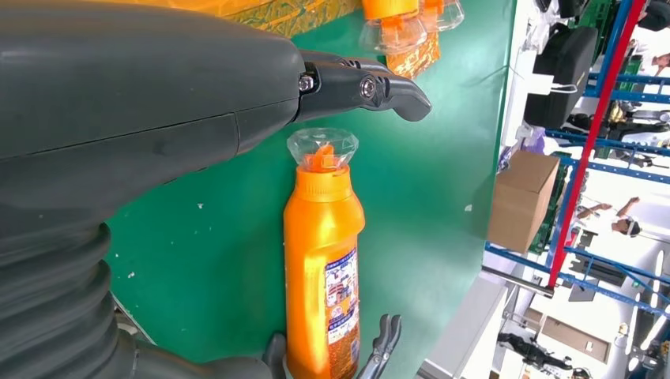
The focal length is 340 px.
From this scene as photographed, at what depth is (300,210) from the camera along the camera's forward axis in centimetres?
29.3

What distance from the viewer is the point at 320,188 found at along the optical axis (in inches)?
11.28

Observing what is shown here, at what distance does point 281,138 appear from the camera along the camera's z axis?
29.7 cm
